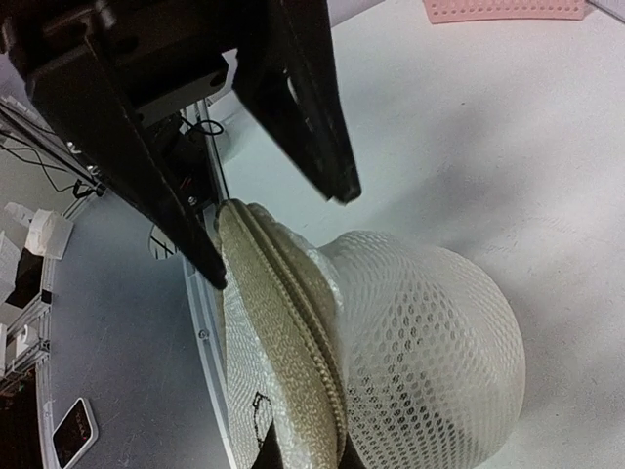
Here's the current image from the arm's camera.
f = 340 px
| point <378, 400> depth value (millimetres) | 121 |
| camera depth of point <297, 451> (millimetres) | 62 |
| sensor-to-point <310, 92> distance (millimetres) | 100 |
